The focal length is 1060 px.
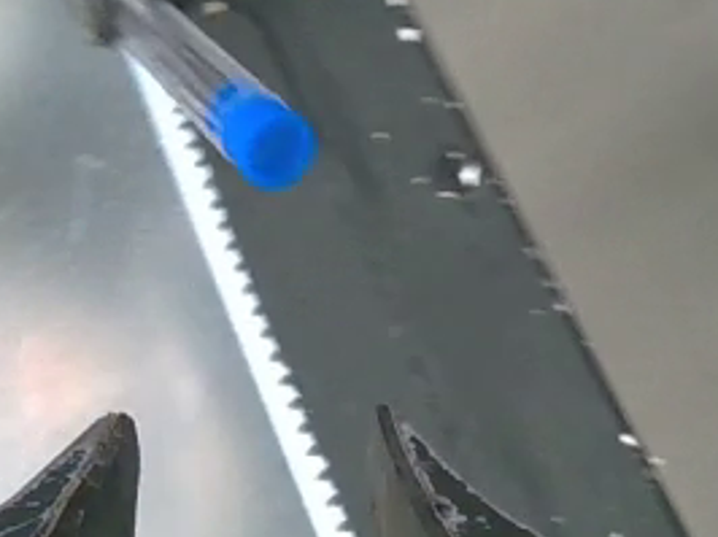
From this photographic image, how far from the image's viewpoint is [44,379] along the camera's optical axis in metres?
0.505

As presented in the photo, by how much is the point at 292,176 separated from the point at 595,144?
0.824 ft

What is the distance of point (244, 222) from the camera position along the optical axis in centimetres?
46.3

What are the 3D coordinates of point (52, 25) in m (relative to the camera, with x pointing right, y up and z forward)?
(-0.160, 0.127, 0.544)

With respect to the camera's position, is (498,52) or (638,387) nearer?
(638,387)

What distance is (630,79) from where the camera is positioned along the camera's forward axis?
396mm

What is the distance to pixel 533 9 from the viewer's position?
41.9 centimetres

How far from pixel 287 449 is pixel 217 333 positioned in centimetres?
6.3

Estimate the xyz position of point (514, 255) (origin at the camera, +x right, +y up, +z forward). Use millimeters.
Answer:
(58, 5, 405)

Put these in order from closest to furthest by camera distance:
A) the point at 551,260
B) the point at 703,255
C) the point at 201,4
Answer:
the point at 703,255
the point at 551,260
the point at 201,4

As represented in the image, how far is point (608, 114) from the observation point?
1.306 ft

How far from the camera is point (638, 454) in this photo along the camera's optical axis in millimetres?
372

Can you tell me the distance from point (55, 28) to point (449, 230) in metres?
0.255

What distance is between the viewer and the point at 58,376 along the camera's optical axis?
0.502 m

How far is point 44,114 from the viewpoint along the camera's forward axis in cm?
53.6

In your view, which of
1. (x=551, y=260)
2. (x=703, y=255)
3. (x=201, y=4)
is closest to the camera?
(x=703, y=255)

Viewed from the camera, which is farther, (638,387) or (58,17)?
(58,17)

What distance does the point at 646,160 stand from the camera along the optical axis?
389 mm

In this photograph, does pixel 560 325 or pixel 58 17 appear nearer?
pixel 560 325

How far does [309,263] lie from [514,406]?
0.349 feet

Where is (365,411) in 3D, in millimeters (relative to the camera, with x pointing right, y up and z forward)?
(2, -57, 421)

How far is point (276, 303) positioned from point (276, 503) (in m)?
0.083

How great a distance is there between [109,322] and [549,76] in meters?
0.228
